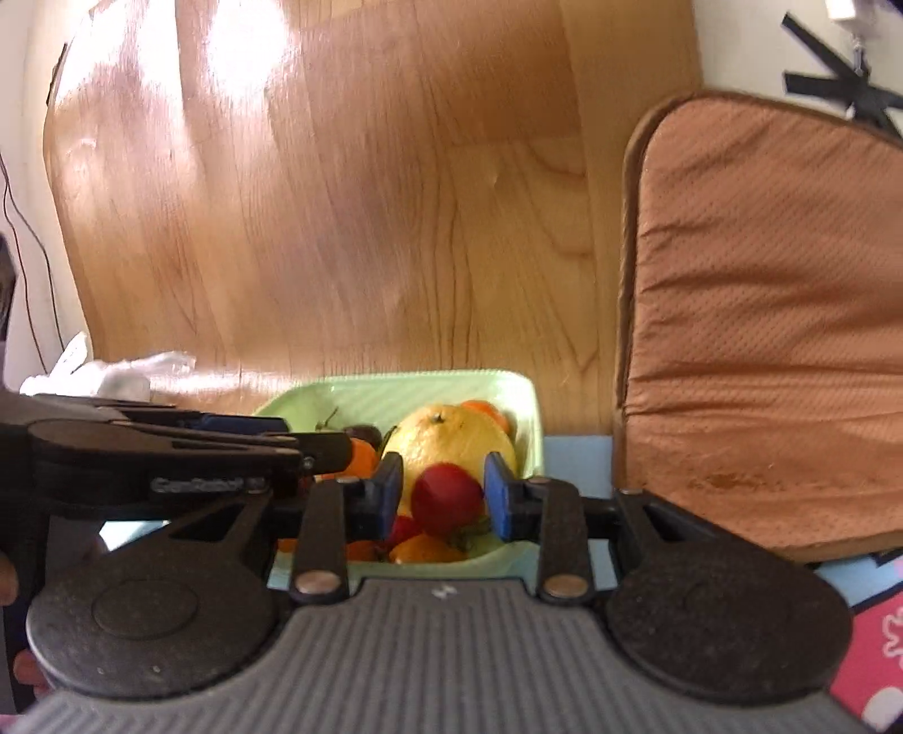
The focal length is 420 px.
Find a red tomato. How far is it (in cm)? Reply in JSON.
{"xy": [446, 500], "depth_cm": 14.6}
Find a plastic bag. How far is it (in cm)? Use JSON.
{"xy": [119, 375], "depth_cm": 33.5}
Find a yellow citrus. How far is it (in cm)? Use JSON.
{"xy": [446, 438], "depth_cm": 18.4}
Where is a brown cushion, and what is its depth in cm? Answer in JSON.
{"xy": [762, 339], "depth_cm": 23.0}
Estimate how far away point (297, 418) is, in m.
0.28
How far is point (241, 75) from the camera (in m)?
0.26
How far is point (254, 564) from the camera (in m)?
0.07
